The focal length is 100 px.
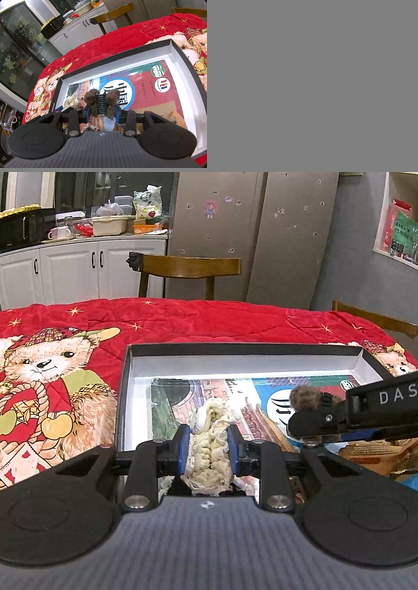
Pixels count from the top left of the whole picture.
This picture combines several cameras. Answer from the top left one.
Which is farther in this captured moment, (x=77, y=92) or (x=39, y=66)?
(x=39, y=66)

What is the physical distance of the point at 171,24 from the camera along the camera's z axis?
0.728 feet

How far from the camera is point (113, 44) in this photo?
311 mm

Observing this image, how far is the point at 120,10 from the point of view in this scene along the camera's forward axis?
67.8cm

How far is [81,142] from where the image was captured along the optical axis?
48 millimetres

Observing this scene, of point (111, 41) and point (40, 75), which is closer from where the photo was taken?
point (111, 41)

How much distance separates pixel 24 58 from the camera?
128.1 cm

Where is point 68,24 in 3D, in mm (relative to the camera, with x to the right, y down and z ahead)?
(-596, -1021, 1405)

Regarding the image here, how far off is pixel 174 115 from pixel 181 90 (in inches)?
2.13

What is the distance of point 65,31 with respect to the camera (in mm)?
1506

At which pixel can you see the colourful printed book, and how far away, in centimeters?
[149, 90], 15.9 centimeters

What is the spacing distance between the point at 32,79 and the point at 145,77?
5.941 ft

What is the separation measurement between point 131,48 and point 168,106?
0.190 m

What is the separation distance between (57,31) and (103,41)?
165.3 centimetres

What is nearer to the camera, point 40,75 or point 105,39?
point 105,39

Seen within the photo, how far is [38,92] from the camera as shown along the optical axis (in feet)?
1.368

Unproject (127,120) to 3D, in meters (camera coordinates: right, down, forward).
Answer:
(0.021, 0.032, 0.074)

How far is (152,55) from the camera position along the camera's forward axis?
18.5cm
